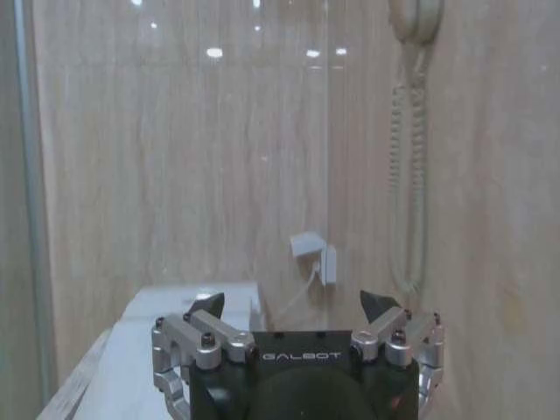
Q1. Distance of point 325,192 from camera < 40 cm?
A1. no

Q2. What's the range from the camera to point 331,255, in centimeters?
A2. 82.3 cm

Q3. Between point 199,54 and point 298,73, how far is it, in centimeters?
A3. 30.7 cm

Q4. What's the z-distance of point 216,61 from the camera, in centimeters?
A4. 86.3 cm

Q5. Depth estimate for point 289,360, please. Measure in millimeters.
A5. 118 mm

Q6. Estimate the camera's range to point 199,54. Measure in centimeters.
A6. 85.9 cm

